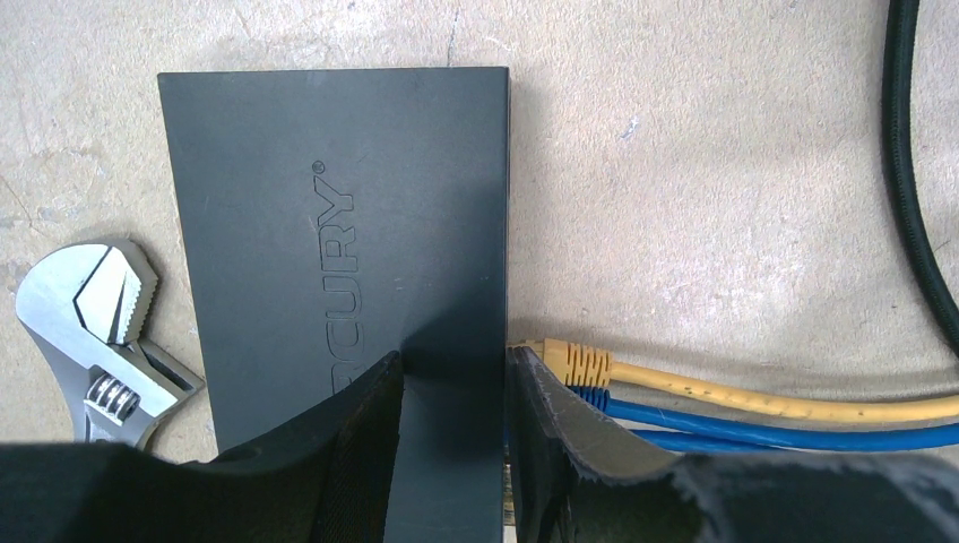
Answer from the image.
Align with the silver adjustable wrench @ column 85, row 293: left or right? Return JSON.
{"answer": "left"}
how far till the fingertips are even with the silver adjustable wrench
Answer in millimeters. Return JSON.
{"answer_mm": 27}
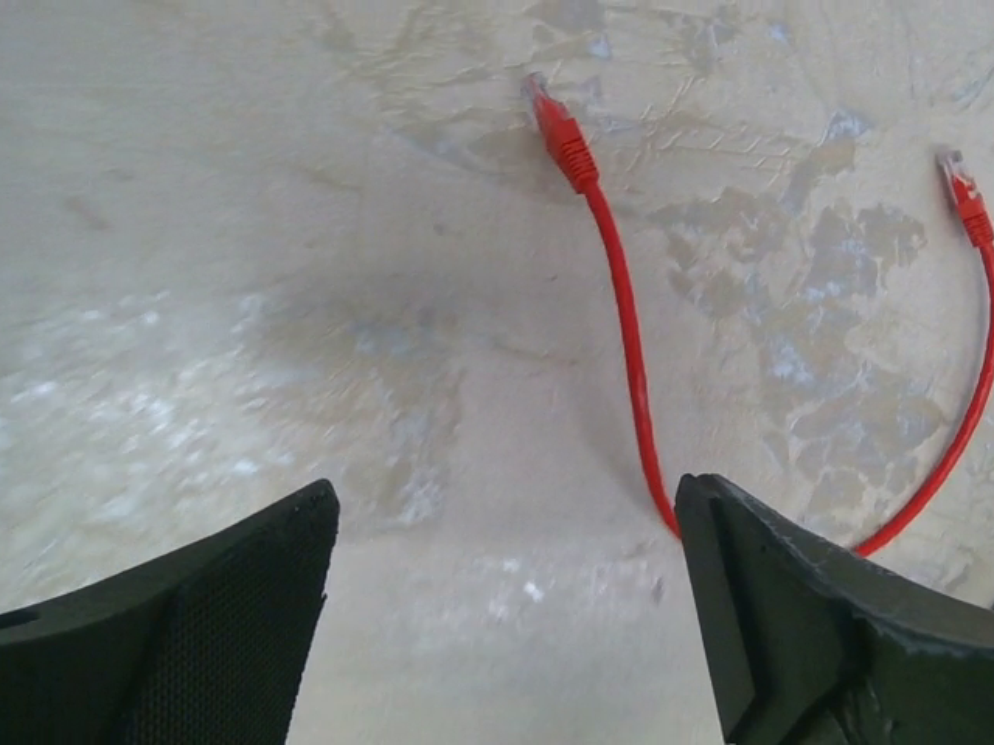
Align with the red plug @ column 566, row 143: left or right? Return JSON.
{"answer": "right"}
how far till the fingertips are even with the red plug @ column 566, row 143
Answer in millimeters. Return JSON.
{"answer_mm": 132}
